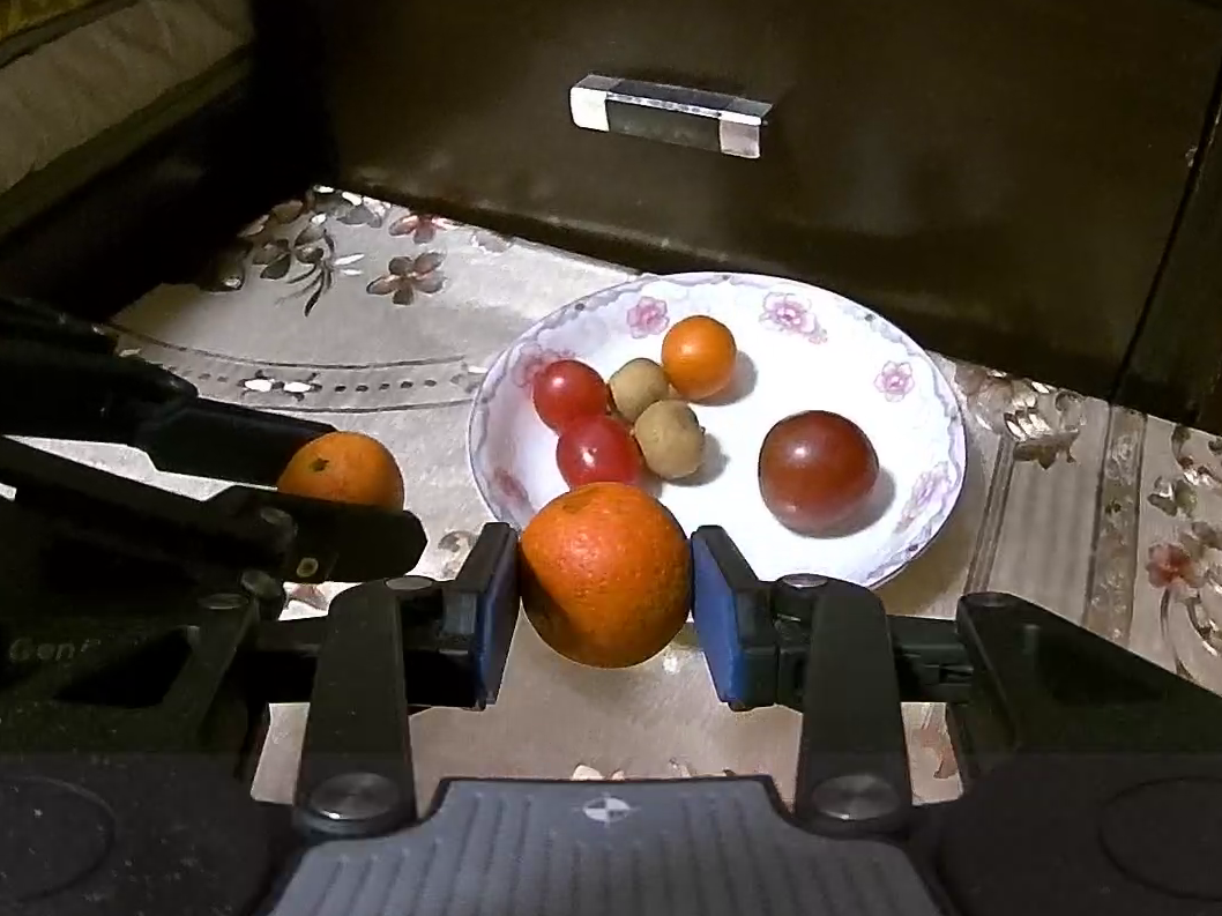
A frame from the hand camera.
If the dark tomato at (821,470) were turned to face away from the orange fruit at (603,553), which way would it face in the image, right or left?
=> Right
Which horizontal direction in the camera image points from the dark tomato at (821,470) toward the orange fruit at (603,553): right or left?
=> Left
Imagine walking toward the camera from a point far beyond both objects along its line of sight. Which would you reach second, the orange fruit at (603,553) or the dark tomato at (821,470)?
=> The orange fruit
